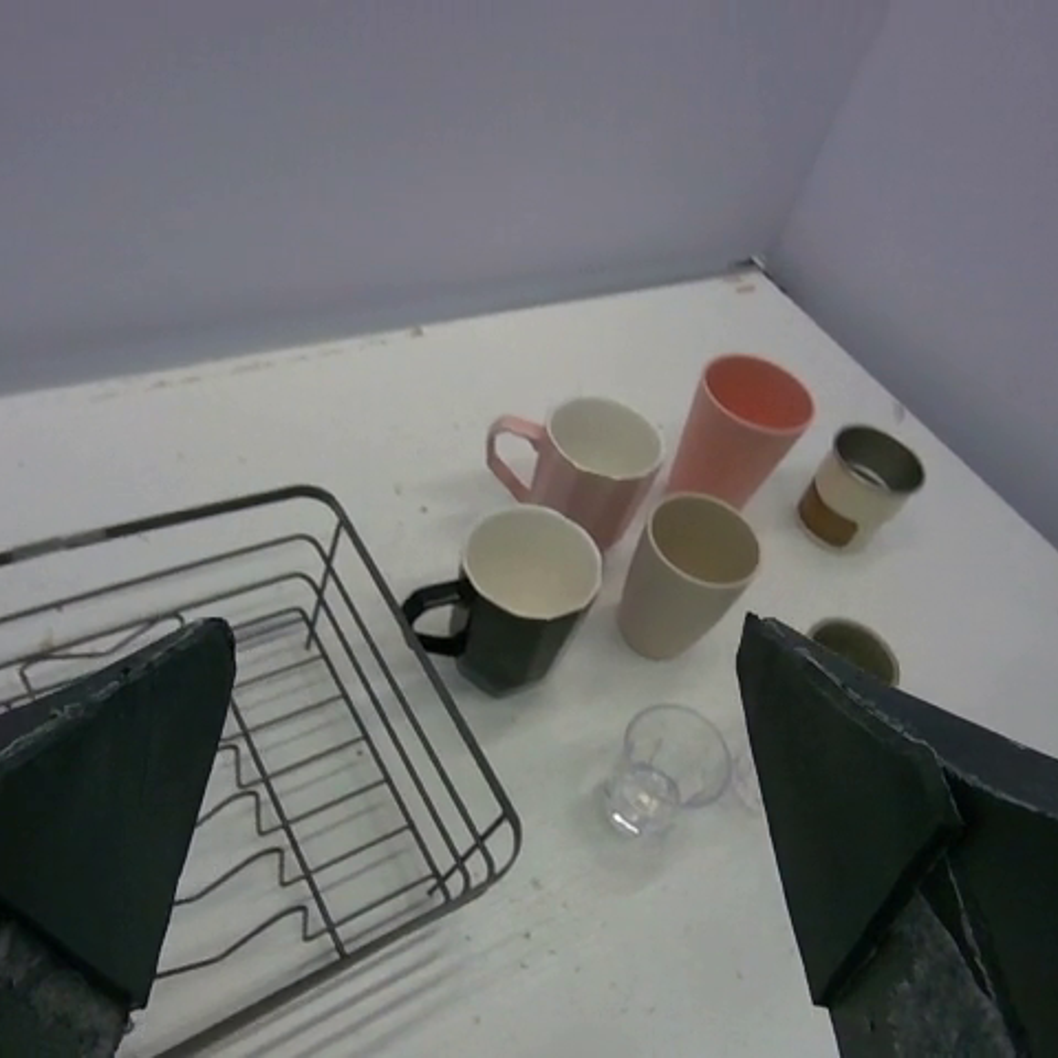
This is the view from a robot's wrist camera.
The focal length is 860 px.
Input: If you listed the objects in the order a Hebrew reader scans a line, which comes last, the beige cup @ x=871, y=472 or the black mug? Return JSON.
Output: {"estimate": "the black mug"}
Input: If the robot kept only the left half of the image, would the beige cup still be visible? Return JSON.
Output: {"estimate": "no"}
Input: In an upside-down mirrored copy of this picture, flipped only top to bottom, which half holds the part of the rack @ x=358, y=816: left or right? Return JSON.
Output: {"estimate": "left"}
